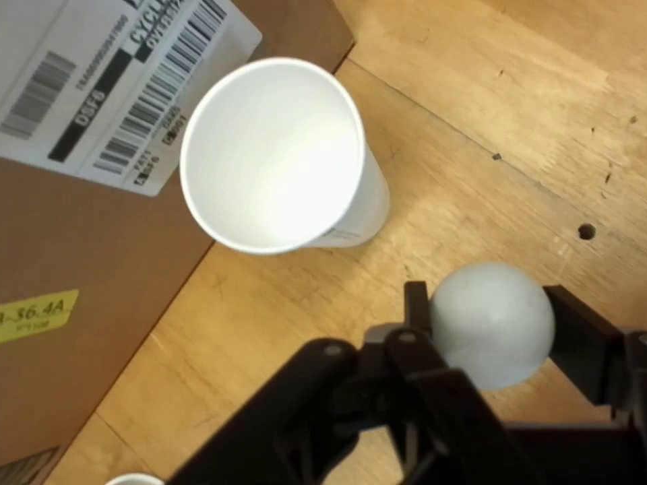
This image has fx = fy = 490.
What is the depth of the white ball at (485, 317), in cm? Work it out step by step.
Physical span ≈ 3.8 cm
Opposite edges: (441, 282), (541, 362)
Span in pixels = √((541 − 441)² + (362 − 282)²) = 128 px
Distance = focal length × physical span ÷ span in pixels = 490 × 3.8 ÷ 128 = 14.5 cm
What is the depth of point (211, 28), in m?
0.22
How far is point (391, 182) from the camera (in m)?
0.32
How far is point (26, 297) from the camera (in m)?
0.23
